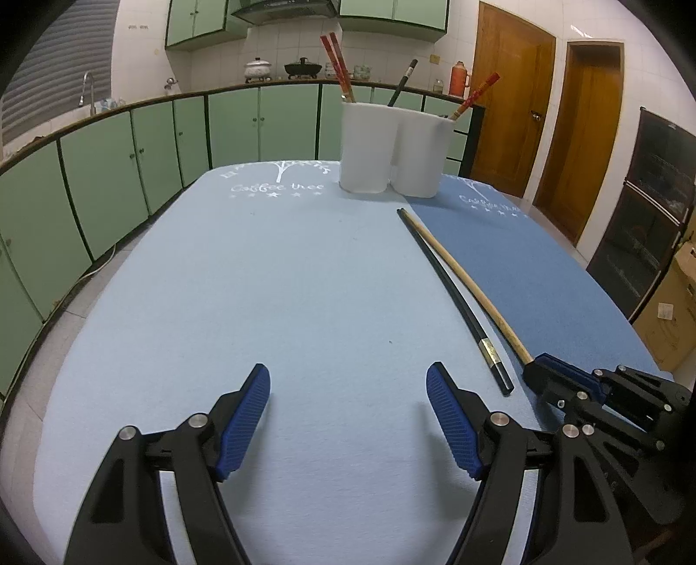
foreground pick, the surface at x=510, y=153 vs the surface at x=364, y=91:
The surface at x=364, y=91.
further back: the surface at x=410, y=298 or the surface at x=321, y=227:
The surface at x=321, y=227.
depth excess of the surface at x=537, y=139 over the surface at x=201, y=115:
0.36 meters.
